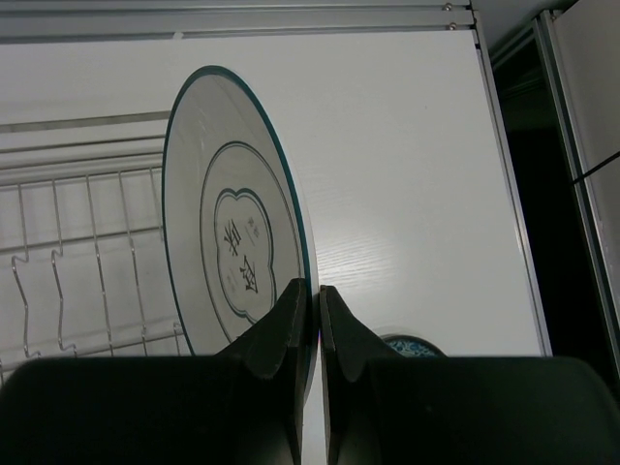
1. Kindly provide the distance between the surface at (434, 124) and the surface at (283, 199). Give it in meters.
About 0.394 m.
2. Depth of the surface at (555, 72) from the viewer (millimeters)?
About 630 mm.
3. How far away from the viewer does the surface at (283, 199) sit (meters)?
About 0.157 m.
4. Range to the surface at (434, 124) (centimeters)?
About 49.1 cm.
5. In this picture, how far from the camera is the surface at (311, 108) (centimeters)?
About 45.6 cm.
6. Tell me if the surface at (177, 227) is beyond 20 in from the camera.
No.
